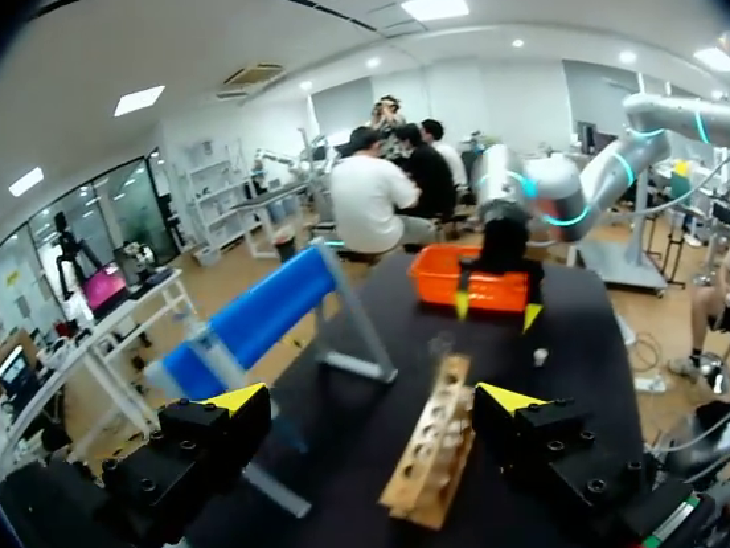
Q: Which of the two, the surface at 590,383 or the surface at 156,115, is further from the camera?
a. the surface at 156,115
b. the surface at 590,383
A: a. the surface at 156,115
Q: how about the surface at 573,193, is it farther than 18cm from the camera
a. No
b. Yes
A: b. Yes
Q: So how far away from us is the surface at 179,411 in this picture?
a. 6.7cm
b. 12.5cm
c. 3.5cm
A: a. 6.7cm
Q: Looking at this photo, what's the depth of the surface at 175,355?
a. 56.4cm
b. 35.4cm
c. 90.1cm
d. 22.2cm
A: d. 22.2cm
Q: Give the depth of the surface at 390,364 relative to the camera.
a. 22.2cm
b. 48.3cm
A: b. 48.3cm
